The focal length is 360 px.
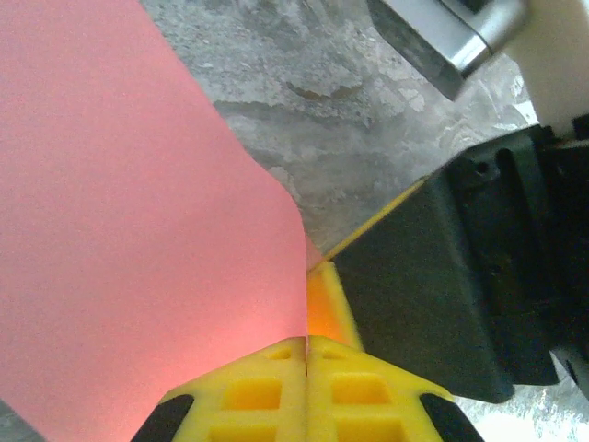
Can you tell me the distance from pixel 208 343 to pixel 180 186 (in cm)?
5.2

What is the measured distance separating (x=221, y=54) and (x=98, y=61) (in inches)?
1.67

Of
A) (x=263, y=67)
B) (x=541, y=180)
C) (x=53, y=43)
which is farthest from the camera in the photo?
(x=263, y=67)

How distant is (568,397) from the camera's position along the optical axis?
0.704ft

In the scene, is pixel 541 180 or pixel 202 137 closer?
pixel 541 180

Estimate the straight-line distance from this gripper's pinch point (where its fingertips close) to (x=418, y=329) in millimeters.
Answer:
31

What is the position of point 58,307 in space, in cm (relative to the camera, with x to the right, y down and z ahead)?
(-6.7, 2.4, 9.9)

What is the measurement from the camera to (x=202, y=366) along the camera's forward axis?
0.115 meters

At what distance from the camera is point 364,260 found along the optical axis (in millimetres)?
96

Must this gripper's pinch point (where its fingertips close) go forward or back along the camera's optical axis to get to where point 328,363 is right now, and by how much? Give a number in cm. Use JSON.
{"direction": "back", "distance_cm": 1.9}

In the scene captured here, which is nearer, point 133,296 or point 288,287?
point 133,296

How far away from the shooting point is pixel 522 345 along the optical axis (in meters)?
0.091

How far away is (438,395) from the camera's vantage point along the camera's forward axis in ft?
0.204

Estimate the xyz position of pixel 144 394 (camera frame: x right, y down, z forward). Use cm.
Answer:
(-4.6, 5.1, 10.6)

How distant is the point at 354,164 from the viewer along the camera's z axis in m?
0.159

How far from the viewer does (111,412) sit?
0.102 metres

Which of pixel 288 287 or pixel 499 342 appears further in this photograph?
pixel 288 287

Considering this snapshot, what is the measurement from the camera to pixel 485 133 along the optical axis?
20.9cm

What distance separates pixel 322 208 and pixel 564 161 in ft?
0.276

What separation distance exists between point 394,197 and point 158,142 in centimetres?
10.4

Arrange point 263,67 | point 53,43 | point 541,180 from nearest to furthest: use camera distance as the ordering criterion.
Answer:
point 541,180 < point 53,43 < point 263,67

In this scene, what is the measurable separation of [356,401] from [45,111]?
0.113 m

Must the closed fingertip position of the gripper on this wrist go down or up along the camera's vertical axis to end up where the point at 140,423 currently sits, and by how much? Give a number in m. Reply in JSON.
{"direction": "down", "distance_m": 0.024}

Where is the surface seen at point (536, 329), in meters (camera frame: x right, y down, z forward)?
(0.059, 0.027, 0.089)

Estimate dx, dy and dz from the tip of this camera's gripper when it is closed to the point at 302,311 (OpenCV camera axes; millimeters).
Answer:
(0, -2, 41)

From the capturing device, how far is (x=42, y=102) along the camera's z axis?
0.104 meters

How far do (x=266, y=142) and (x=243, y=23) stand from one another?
48 mm
